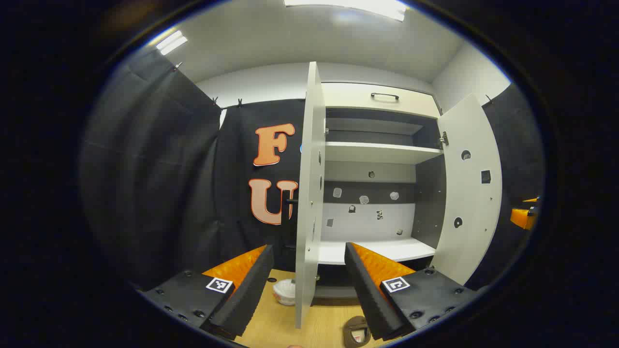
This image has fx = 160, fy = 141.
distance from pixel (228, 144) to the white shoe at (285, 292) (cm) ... 111
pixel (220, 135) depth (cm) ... 101
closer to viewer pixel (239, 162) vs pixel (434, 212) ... pixel (434, 212)
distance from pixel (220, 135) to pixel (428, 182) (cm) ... 138
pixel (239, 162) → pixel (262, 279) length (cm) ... 106
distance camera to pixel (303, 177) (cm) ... 23
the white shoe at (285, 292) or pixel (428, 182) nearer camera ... white shoe at (285, 292)
